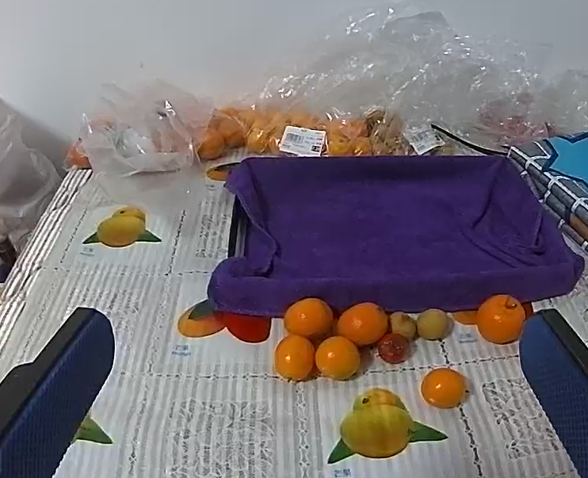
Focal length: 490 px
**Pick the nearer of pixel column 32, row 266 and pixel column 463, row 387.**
pixel column 463, row 387

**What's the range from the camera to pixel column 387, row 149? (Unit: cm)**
61.6

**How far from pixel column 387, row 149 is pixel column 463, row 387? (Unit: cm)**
35.6

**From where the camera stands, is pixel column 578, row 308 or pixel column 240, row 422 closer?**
pixel column 240, row 422

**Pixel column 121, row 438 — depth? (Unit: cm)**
33.2

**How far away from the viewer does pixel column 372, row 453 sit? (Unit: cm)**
32.4

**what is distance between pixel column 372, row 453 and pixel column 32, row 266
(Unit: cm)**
39.0

